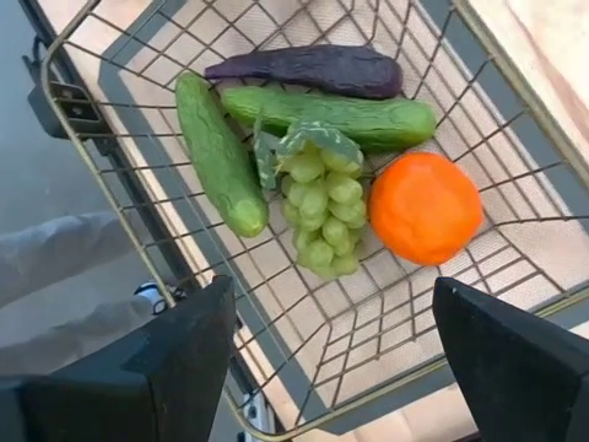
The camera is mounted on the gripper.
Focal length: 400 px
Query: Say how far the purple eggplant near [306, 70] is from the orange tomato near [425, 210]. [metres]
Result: That's roughly 0.136 metres.
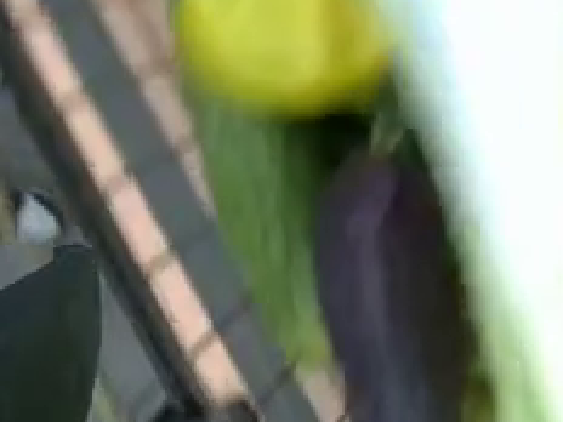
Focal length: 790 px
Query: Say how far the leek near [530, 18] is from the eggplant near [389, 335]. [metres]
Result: That's roughly 0.096 metres.
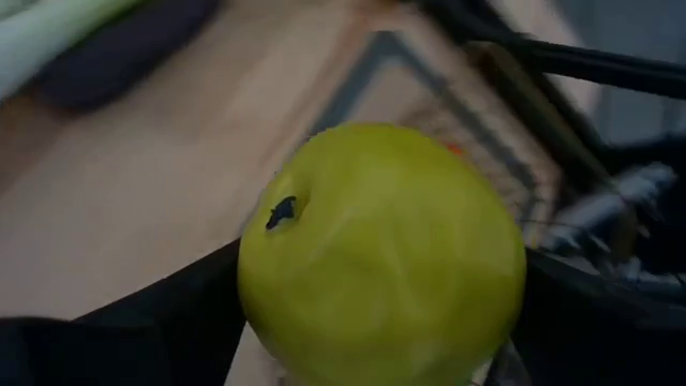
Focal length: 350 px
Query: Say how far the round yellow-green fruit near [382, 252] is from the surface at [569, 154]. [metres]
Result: That's roughly 0.483 metres.
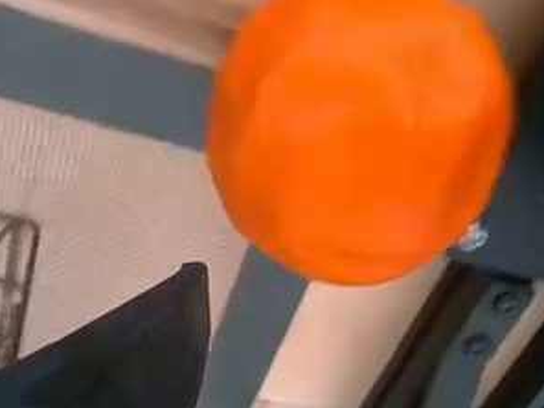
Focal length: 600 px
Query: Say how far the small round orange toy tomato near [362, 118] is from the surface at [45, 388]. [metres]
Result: That's roughly 0.074 metres.
